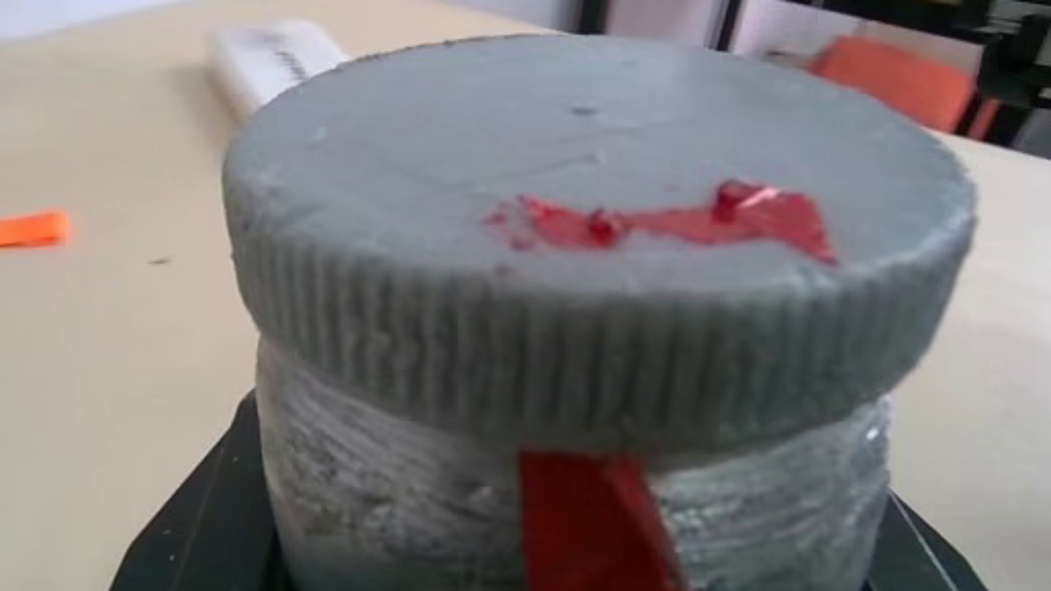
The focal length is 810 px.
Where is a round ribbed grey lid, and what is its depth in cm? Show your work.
Location: (651, 342)
Edges: (234, 244), (968, 244)
Size in pixels = 968 - 234 = 734 px
Actual size ≈ 5.0 cm
Depth = focal length * actual size / size in pixels = 810 * 5.0 / 734 = 5.5 cm
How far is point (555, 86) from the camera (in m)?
0.07
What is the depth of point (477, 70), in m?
0.07
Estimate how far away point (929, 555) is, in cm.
6.4
